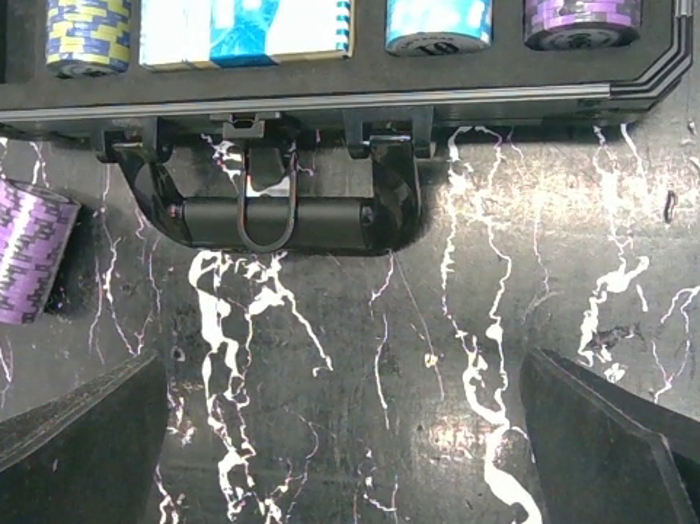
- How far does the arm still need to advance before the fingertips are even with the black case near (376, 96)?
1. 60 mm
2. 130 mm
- 2. 130 mm
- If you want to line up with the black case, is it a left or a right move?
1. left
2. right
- 2. right
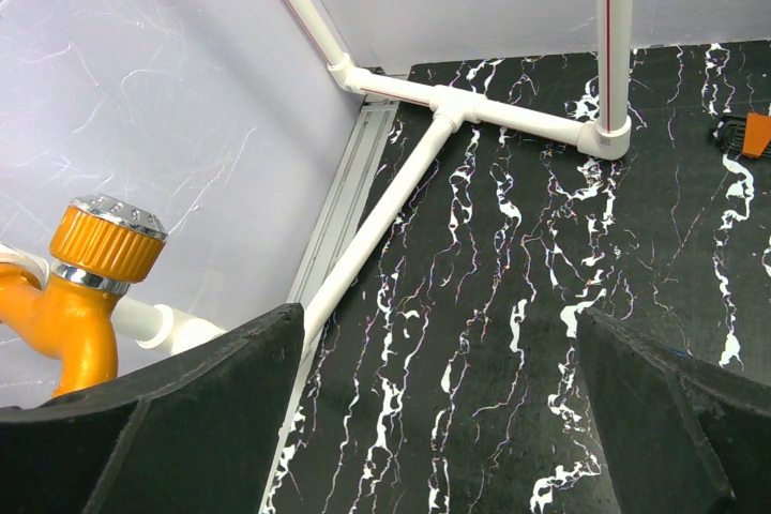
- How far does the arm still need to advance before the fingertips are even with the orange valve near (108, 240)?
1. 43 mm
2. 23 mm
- 1. 43 mm
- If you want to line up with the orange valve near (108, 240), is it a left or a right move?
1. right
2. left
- 2. left
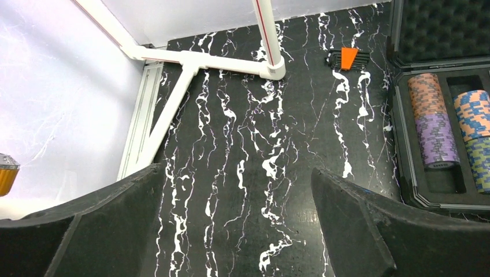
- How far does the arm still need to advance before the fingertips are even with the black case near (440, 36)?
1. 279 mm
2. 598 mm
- 1. 279 mm
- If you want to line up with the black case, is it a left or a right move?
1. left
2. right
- 2. right
